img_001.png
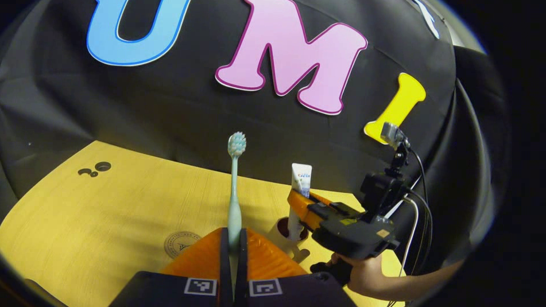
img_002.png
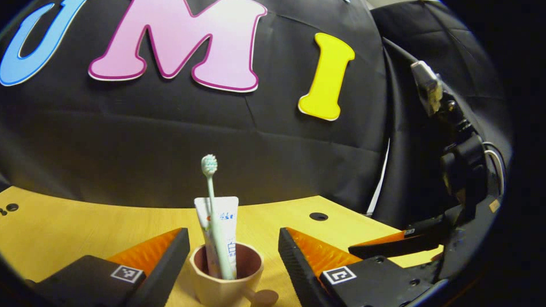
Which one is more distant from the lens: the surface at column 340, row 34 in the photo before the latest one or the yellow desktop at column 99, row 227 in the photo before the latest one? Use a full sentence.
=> Looking at the surface at column 340, row 34 in the photo before the latest one and the yellow desktop at column 99, row 227 in the photo before the latest one, the one further back is the surface at column 340, row 34 in the photo before the latest one.
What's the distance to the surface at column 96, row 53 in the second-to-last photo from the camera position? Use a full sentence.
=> As far as I can tell, the surface at column 96, row 53 in the second-to-last photo is 22.9 centimetres from the camera.
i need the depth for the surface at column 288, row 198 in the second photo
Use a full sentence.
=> The camera is separated from the surface at column 288, row 198 in the second photo by 56.3 centimetres.
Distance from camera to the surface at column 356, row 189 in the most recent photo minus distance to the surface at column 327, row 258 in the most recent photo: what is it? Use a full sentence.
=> Subtracting the depth of the surface at column 327, row 258 in the most recent photo from that of the surface at column 356, row 189 in the most recent photo gives 62.5 centimetres.
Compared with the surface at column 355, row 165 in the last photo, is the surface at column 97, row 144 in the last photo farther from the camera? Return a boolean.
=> False
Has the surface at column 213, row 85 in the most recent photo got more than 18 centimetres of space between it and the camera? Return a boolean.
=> True
